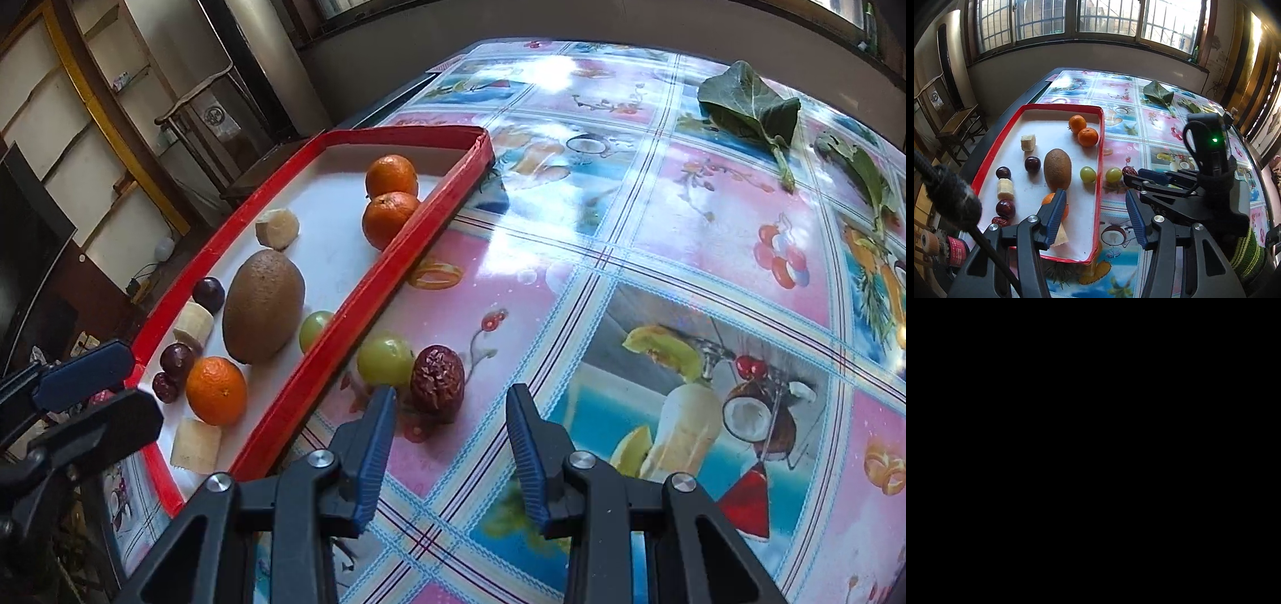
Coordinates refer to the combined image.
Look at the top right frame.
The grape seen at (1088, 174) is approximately 2.3 cm in width.
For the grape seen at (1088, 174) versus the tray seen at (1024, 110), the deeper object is the tray.
